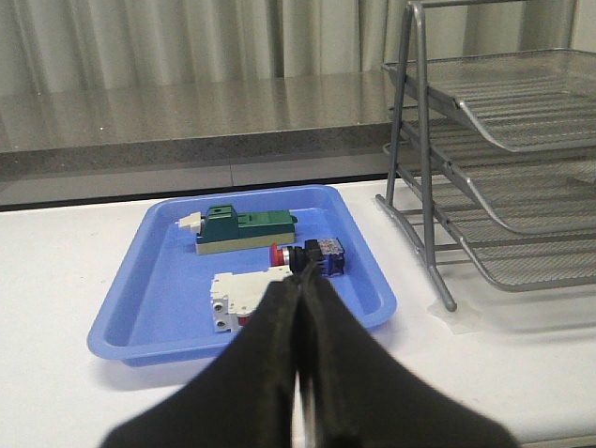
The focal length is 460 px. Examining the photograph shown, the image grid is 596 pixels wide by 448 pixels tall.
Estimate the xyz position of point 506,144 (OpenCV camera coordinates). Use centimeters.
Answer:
(16.2, -6.2, 35.8)

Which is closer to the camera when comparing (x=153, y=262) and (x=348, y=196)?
(x=153, y=262)

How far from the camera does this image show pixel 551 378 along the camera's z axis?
0.351m

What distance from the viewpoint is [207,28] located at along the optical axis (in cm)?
113.5

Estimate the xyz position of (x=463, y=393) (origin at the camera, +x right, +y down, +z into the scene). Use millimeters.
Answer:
(121, 124, 346)

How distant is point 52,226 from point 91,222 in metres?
0.054

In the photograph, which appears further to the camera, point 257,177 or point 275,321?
point 257,177

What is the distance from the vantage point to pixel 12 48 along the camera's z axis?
114.6 centimetres

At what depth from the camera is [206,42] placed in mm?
1157

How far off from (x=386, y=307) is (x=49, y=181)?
1.880 ft

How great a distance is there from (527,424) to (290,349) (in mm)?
296

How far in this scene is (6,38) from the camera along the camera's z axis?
1.130 metres

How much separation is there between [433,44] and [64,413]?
1205 mm

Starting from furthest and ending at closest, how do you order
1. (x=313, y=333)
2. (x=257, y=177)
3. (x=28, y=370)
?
(x=257, y=177) > (x=28, y=370) > (x=313, y=333)

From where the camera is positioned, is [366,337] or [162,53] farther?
[162,53]

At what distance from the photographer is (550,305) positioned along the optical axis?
0.429 meters

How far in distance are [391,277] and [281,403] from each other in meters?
0.428

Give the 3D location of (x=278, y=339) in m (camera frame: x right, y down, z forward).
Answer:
(-0.004, 0.022, 0.089)

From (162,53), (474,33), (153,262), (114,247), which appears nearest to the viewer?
(153,262)

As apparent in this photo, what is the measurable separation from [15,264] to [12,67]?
0.829 meters

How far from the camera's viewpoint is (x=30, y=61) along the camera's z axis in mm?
1176

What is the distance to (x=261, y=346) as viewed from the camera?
0.282 feet

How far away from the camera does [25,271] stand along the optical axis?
1.816ft
